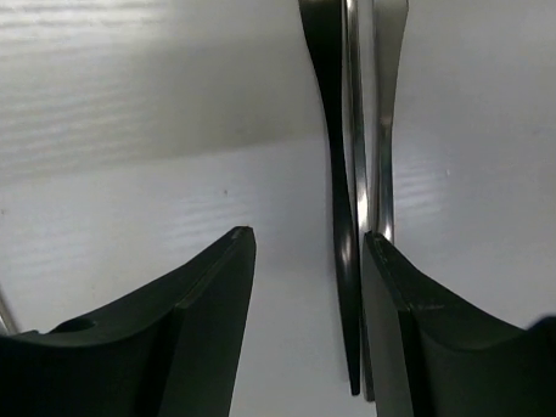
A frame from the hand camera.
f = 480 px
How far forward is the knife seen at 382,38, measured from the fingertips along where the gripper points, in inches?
approx. 2.9 inches

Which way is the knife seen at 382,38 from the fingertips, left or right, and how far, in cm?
right 2.7 centimeters

